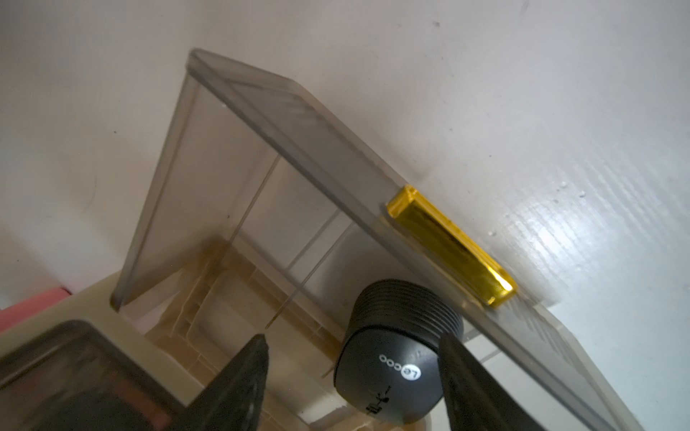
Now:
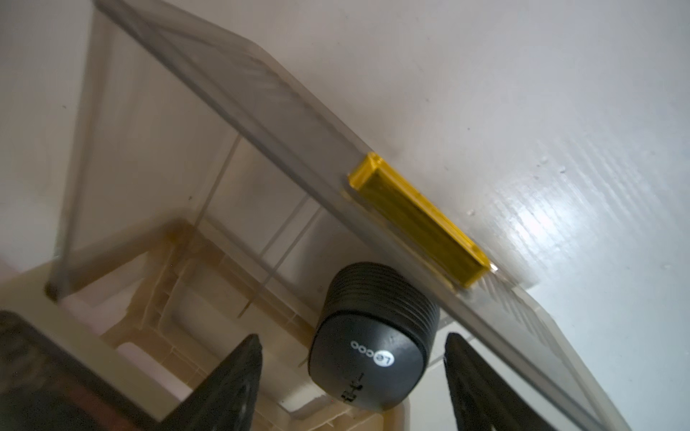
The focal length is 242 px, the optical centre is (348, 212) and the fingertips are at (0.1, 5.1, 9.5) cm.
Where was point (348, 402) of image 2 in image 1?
[371, 414]
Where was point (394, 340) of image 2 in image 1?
[421, 355]
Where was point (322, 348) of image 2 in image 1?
[350, 360]
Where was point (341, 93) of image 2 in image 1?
[370, 123]
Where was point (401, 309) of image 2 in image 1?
[427, 325]
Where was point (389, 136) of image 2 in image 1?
[414, 161]
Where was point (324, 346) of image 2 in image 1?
[352, 359]
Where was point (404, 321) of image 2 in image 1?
[430, 336]
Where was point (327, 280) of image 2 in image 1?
[353, 295]
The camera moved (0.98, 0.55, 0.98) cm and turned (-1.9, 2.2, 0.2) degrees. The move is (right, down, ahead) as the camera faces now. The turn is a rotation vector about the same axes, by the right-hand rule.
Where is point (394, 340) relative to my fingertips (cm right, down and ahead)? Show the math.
In image 1: (421, 355)
Lens distortion: small
Corrected for the turn = (421, 355) rotated by (1.9, -2.2, -0.2) degrees = (410, 343)
Shift in x = 410 - 394 = 16 px
Pixels from centre = 410 - 348 = 62 px
Depth = (focal length × move right - pixels from centre × move ahead) / shift = (242 × 0.98 - 62 × 0.98) / 16 = (237.16 - 60.76) / 16 = 176.4 / 16 = 11.0 cm
Right of the camera ≈ 2.1 cm
Down from the camera ≈ 5.4 cm
Offset = (right, down, depth) - fingertips = (2.1, 5.4, 11.0) - (0.1, 5.1, 9.5) = (2.0, 0.3, 1.5) cm
Would closing now pinch that exact spot? maybe
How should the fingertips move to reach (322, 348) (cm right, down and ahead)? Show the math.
In image 1: (350, 360)
Lens distortion: small
Corrected for the turn = (350, 360) rotated by (1.9, -2.2, -0.2) degrees = (341, 349)
Shift in x = 341 - 322 = 19 px
Pixels from centre = 341 - 348 = -7 px
Depth = (focal length × move right - pixels from centre × move ahead) / shift = (242 × 0.98 - (-7) × 0.98) / 19 = (237.16 - (-6.86)) / 19 = 244.02 / 19 = 12.8 cm
Right of the camera ≈ -1.4 cm
Down from the camera ≈ 6.7 cm
Offset = (right, down, depth) - fingertips = (-1.4, 6.7, 12.8) - (0.1, 5.1, 9.5) = (-1.5, 1.6, 3.3) cm
Would closing now pinch that exact spot? no
